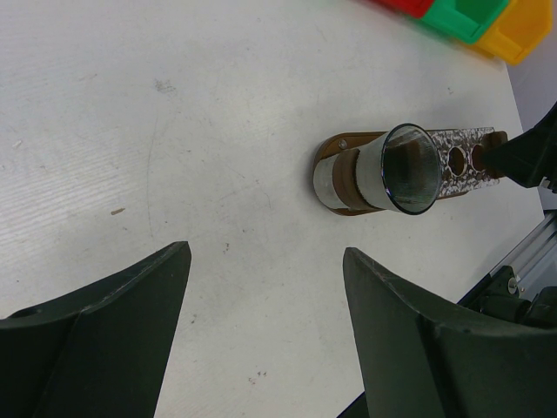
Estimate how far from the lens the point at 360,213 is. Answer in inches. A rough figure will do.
About 16 in.
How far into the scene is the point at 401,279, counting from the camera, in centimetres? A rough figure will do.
Somewhere near 10 cm.
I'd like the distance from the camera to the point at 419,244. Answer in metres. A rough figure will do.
Estimated at 0.51 m.
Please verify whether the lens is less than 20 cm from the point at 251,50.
no
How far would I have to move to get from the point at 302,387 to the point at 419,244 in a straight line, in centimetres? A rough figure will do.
Straight line: 27 cm.
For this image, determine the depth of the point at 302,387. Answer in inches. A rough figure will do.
Somewhere near 16 in.
